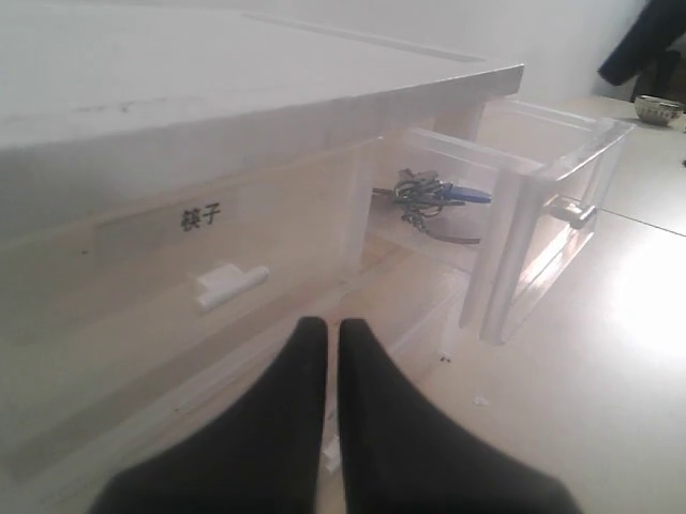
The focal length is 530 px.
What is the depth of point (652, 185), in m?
0.927
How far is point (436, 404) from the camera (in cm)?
38.6
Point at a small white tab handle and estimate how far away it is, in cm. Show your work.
Position in the image: (225, 283)
Endpoints: (223, 266), (237, 295)
Size in pixels = √((237 − 223)² + (295 − 266)²) = 32 px
Real size ≈ 1.4 cm
Distance from the camera = focal length × real size ÷ size in pixels = 530 × 1.4 ÷ 32 = 23.2 cm
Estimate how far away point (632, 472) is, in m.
0.348
